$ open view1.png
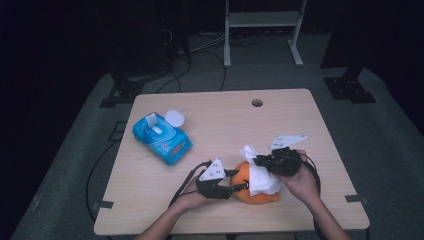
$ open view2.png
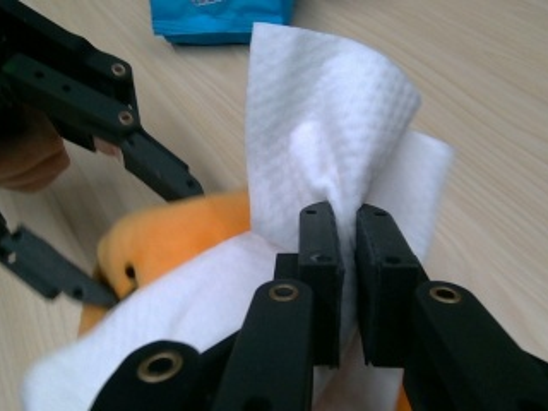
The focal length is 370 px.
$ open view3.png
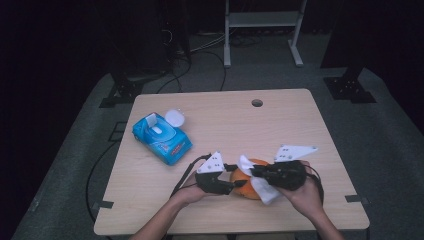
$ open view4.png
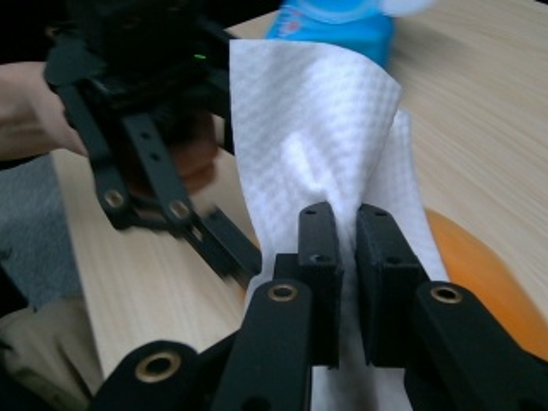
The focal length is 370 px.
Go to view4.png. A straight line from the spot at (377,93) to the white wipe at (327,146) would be 21 millimetres long.
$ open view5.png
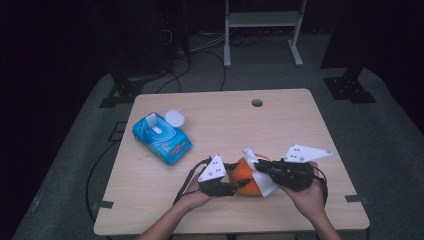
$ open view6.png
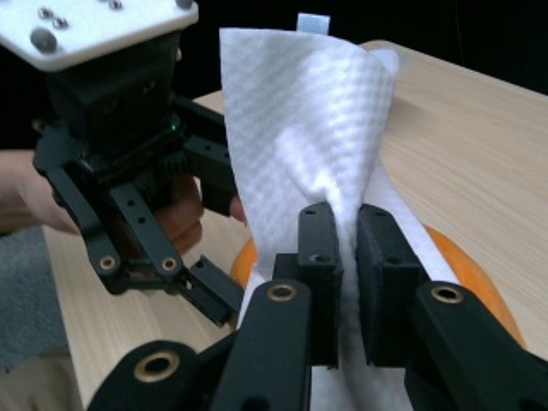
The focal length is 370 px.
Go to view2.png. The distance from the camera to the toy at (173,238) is 124 millimetres.
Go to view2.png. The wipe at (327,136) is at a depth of 115 millimetres.
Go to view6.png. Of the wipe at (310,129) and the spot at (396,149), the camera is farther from the spot at (396,149).
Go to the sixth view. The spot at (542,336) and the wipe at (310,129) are 238 millimetres apart.
